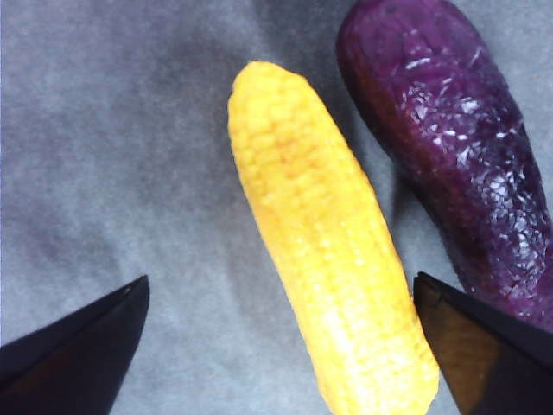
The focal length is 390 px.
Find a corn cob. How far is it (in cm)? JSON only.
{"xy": [328, 243], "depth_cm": 11.1}
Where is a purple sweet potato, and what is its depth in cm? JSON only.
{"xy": [449, 147], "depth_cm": 11.4}
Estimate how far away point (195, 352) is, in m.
0.159
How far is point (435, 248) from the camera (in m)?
0.164
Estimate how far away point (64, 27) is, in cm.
12.6
